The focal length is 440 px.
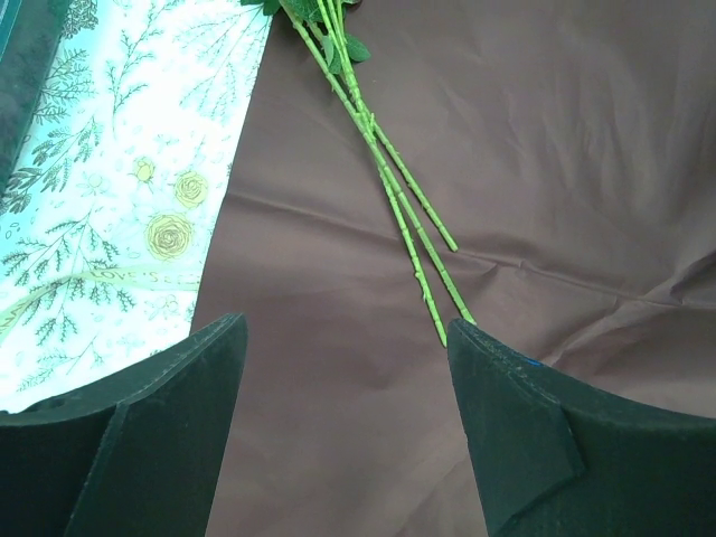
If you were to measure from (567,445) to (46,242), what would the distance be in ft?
1.25

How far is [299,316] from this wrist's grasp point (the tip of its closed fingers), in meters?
0.20

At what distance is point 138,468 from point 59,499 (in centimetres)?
1.7

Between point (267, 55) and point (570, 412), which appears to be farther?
point (267, 55)

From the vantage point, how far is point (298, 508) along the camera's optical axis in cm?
34.5

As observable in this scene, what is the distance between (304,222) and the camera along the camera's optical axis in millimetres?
343

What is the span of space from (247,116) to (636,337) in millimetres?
357

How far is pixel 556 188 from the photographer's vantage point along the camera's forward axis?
35.0 cm

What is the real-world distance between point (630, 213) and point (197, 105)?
0.36 meters

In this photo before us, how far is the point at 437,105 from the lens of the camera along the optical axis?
0.34 m

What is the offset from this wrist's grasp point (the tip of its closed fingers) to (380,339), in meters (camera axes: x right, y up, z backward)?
(0.026, -0.035, -0.197)

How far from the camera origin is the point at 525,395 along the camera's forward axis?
0.277ft

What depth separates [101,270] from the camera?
0.34m

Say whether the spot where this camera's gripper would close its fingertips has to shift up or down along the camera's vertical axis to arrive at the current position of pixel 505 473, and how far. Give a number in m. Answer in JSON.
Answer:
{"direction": "down", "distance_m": 0.026}

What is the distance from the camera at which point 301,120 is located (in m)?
0.34

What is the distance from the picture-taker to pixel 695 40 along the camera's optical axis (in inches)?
13.86

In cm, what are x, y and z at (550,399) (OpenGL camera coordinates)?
(3.6, -2.3, -7.8)

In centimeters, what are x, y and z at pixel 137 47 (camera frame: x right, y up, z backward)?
(-16.4, 17.4, -33.6)

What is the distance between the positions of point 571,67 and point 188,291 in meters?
0.35

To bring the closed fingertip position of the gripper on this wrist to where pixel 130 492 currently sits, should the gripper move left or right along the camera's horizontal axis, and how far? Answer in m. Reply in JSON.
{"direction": "left", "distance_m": 0.035}

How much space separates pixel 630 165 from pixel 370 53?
0.747 feet

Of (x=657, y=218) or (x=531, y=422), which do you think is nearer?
(x=531, y=422)

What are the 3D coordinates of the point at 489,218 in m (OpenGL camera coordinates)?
(0.112, 0.043, -0.348)

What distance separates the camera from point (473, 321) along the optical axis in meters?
0.35

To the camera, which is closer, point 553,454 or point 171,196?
point 553,454
